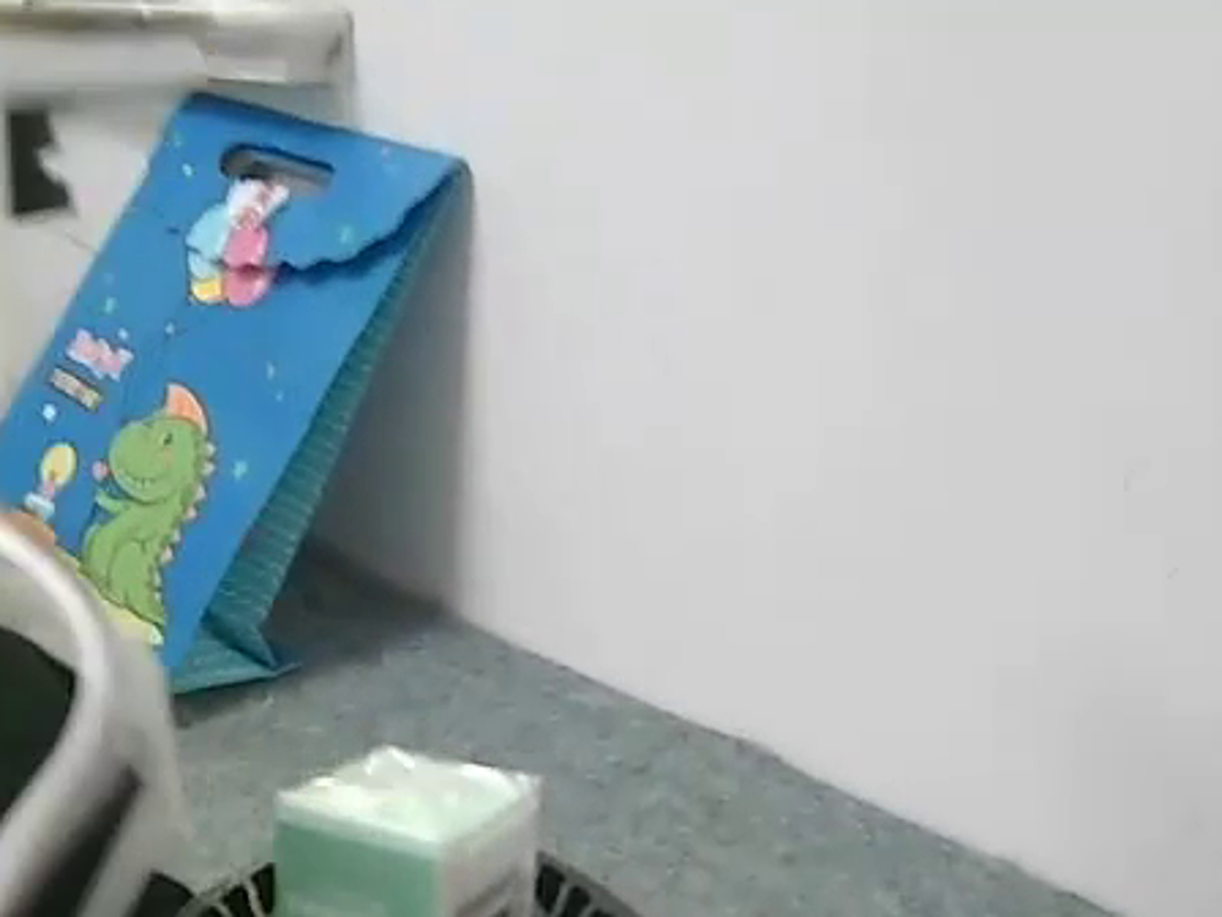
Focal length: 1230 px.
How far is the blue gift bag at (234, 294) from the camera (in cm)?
57.5
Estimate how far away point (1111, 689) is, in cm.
41.3
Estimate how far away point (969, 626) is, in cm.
44.0
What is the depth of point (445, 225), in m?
0.54
